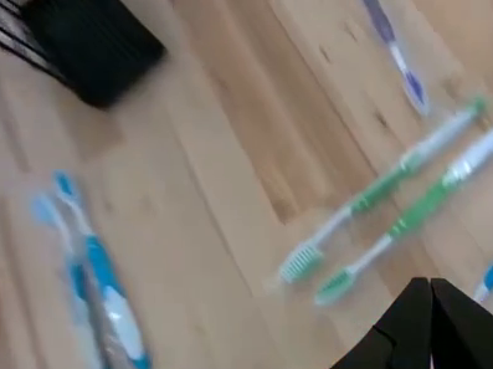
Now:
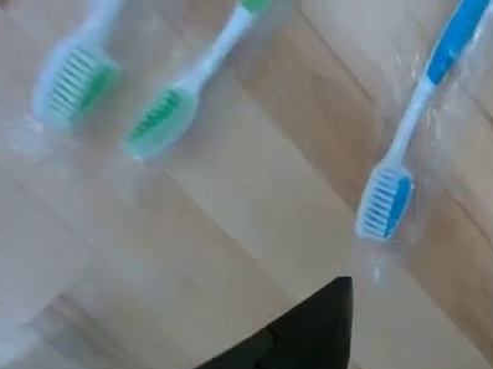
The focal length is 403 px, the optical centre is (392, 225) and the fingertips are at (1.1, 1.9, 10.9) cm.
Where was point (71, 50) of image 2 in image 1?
[305, 247]
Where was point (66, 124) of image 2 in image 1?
[290, 282]
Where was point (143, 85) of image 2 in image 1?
[333, 266]
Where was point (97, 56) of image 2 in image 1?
[316, 251]
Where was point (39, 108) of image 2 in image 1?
[281, 272]
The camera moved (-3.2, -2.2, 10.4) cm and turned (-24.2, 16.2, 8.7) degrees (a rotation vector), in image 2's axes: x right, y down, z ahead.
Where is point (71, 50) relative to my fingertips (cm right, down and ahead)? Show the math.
In image 1: (305, 247)
Lens distortion: too large to triangulate
Depth ≈ 13.1 cm
Right of the camera ≈ -10.6 cm
Down from the camera ≈ -5.8 cm
Offset = (right, down, depth) - fingertips = (-10.6, -5.8, 13.1) - (1.1, 1.9, 10.9) = (-11.7, -7.7, 2.2) cm
If I closed now, would that point be between the fingertips? no
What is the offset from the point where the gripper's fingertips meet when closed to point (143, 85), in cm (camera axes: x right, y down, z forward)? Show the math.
In image 1: (333, 266)
Lens distortion: small
Corrected for the turn = (333, 266) rotated by (24.2, -16.2, -8.7) degrees = (195, 106)
Shift in x = 195 - 143 = 52 px
Pixels from centre = 195 - 392 = -197 px
Depth = (focal length · move right - pixels from centre · move ahead) / shift = (403 · (-3.2) - (-197) · 10.4) / 52 = (-1289.6 - (-2048.8)) / 52 = 759.2 / 52 = 14.6 cm
Right of the camera = (x - centre x) · depth / focal length = (143 - 392) · 14.6 / 403 = -9.0 cm
Down from the camera = (y - centre y) · depth / focal length = (85 - 225) · 14.6 / 403 = -5.1 cm
Offset = (right, down, depth) - fingertips = (-9.0, -5.1, 14.6) - (1.1, 1.9, 10.9) = (-10.1, -7.0, 3.7) cm
If I closed now, would that point be between the fingertips? no
